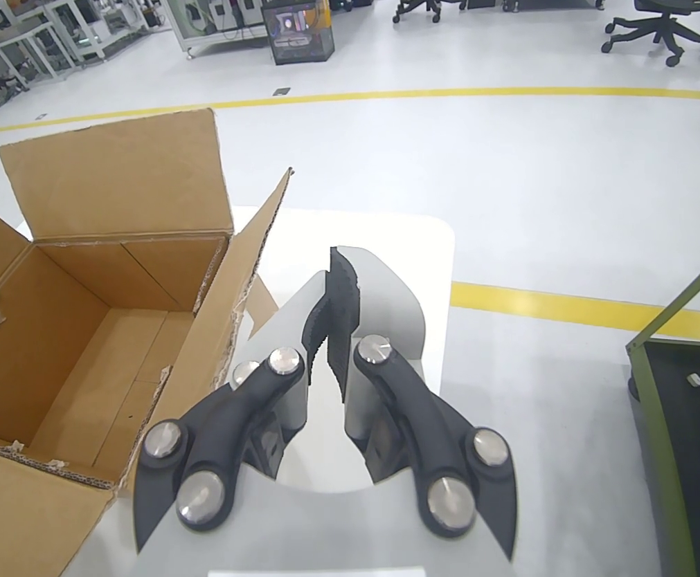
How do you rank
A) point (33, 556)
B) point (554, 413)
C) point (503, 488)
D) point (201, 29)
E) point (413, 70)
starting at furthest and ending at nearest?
point (201, 29) → point (413, 70) → point (554, 413) → point (33, 556) → point (503, 488)

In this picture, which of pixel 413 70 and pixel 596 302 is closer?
pixel 596 302

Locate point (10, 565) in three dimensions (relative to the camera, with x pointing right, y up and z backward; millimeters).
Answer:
(-206, -171, -176)

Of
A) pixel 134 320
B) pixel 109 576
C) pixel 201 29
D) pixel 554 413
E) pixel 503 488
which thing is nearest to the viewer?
pixel 503 488

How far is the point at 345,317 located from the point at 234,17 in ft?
12.803

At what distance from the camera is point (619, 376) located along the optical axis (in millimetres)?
947

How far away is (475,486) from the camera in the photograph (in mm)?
66

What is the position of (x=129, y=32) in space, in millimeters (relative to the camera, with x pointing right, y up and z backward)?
(-2634, 3053, -3524)

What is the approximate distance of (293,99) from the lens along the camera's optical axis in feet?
7.434

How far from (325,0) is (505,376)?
2998 mm

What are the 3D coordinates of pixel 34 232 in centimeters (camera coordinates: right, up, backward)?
(-41.0, 7.1, -39.4)

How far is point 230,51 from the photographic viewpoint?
3066 millimetres

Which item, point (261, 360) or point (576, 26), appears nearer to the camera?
point (261, 360)

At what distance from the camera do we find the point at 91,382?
44.2 cm

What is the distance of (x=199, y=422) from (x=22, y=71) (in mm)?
5412

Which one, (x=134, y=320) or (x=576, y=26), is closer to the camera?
(x=134, y=320)

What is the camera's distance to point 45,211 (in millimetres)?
377

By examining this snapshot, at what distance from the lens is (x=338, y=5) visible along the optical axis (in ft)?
10.600

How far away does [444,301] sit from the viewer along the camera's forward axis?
448mm

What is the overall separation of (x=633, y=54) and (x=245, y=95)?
8.962 ft

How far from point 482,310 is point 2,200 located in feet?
10.427

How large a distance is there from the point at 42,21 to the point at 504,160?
4636 millimetres

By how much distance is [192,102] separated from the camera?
2.469 m
